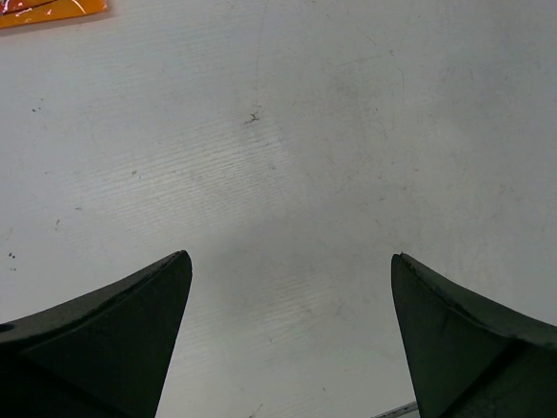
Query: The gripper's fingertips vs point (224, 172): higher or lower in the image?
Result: The gripper's fingertips are lower in the image.
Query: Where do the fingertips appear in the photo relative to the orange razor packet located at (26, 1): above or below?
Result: The fingertips appear below the orange razor packet located at (26, 1) in the photo.
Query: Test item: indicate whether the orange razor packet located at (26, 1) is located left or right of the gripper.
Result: Left, as far as I can tell.
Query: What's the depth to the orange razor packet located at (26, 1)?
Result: Looks like 27.5 cm.
